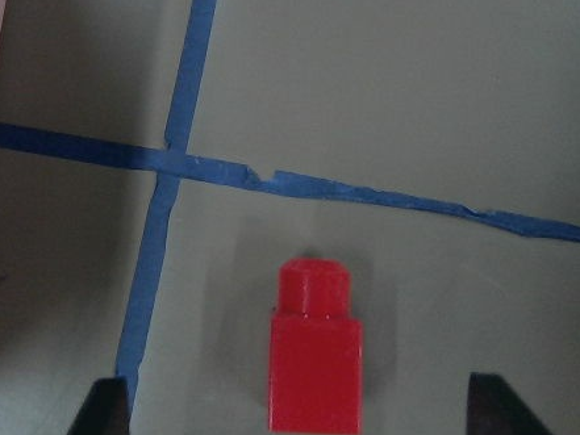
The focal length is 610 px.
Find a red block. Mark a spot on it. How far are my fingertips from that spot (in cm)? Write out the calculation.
Where the fingertips would meet: pixel (294, 394), depth ≈ 16.0 cm
Red block: pixel (316, 338), depth ≈ 20.7 cm
Forward = object depth − fingertip depth = 20.7 − 16.0 = 4.7 cm
Right of the fingertips ≈ 1.1 cm
Down from the fingertips ≈ -0.2 cm
Straight-line distance = √(forward² + right² + down²) = √(4.7² + 1.1² + (-0.2)²) = 4.8 cm
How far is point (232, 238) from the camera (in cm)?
24.2
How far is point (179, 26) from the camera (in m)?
0.254
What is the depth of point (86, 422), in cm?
12.6
